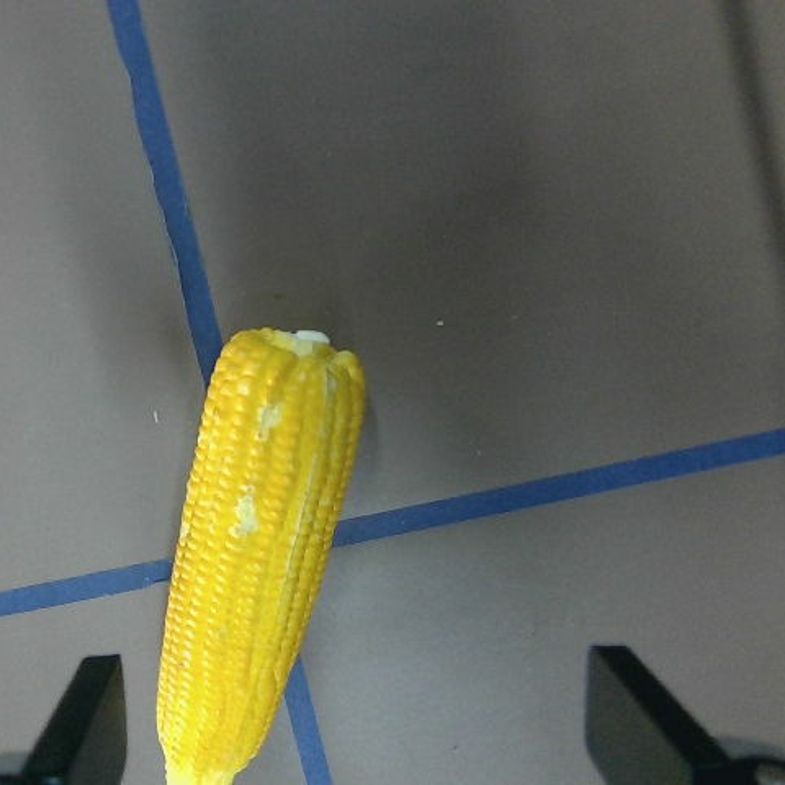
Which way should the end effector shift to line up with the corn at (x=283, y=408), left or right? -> left
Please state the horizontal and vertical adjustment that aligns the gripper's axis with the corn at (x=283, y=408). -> left by 1.5 centimeters, up by 4.6 centimeters
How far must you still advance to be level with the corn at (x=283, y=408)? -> 7.1 centimeters
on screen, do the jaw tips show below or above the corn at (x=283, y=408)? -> below
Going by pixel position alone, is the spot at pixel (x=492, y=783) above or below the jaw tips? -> below
